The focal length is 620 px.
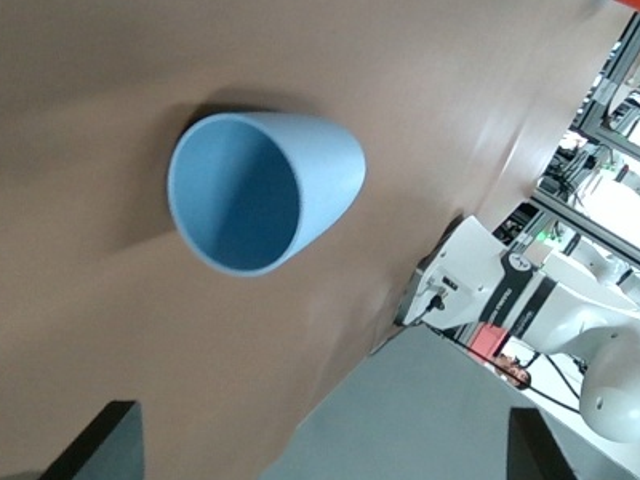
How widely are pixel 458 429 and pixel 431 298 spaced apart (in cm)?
44.9

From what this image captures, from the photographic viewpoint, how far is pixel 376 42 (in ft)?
1.34

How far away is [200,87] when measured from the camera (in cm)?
29.3

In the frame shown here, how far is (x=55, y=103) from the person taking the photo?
233 mm

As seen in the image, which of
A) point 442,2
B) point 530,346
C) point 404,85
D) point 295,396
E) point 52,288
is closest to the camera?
point 52,288

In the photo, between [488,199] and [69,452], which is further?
[488,199]

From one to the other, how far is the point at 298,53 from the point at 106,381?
0.730 ft

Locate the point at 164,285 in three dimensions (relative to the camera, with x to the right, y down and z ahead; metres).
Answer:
(-0.090, 0.026, 0.369)

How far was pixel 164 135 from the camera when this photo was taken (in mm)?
292

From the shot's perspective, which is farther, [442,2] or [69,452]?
[442,2]

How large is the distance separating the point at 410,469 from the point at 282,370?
2.304ft

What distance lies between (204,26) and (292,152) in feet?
0.22

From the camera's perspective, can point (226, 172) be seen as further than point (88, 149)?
Yes

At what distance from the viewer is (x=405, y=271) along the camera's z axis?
0.88 metres

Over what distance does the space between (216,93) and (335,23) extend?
0.306 ft

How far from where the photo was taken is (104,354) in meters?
0.36

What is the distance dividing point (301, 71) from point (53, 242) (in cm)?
16.4

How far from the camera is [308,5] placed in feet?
1.06

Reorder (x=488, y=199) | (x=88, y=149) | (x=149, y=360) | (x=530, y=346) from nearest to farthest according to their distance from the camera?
(x=88, y=149) → (x=149, y=360) → (x=530, y=346) → (x=488, y=199)

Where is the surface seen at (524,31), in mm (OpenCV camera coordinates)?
(232, -238, 678)

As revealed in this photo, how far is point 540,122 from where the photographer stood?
1096 mm

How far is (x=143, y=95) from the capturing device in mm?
266

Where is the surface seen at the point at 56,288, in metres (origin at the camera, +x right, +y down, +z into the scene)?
(-0.121, 0.022, 0.295)
